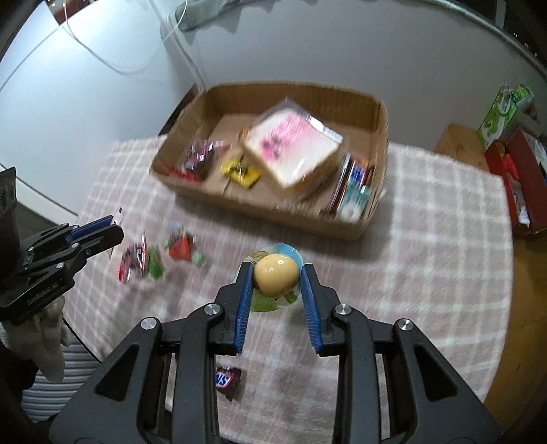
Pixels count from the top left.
- Judging from the image, how far is the cardboard box at column 345, row 225 from the round yellow jelly cup at column 275, row 279 (cm)?
- approximately 8.1 centimeters
- Distance from the point at column 454, row 197 to the point at column 328, row 389 (cm)?
- approximately 26.8 centimeters
- The round yellow jelly cup at column 275, row 279 vs the cardboard box at column 345, row 225: is the first one nearer the camera? Reply YES or NO.
- YES
- What is the depth value of the point at column 328, row 389 (cm)?
- approximately 15.1 centimeters
- What's the depth to the point at column 117, row 185 (cm)?
- approximately 33.3 centimeters
